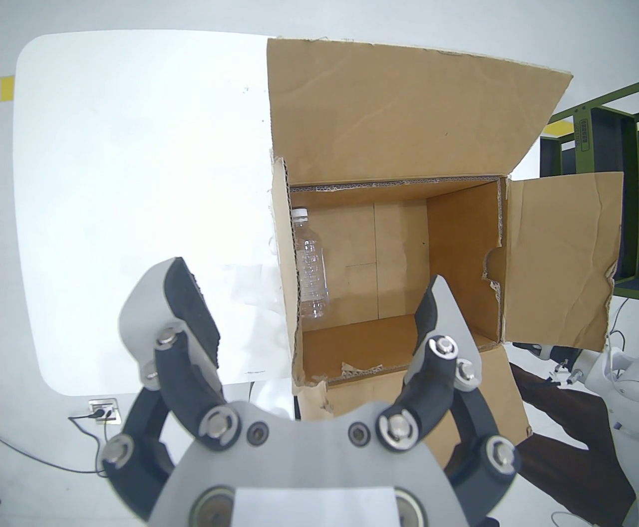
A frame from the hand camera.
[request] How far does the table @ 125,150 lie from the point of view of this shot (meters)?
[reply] 0.357
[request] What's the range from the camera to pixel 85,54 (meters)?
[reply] 0.327
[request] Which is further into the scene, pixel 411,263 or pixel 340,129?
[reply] pixel 411,263
